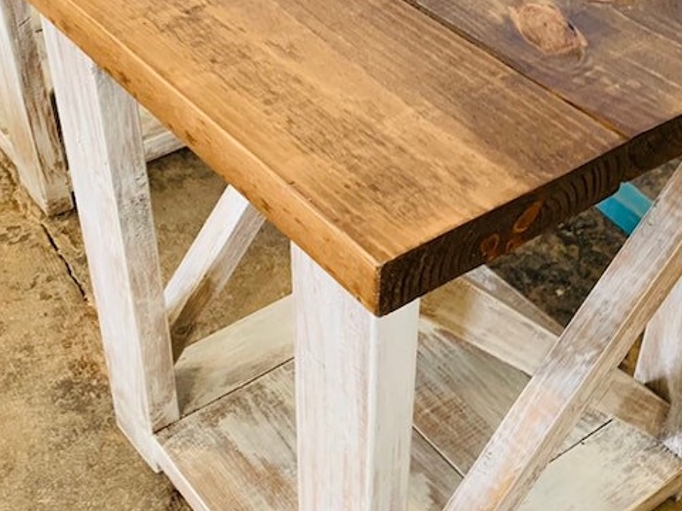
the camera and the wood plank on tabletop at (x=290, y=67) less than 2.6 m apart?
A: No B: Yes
B
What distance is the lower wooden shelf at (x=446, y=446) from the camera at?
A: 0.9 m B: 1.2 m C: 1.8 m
C
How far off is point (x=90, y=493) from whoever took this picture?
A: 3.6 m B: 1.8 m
B
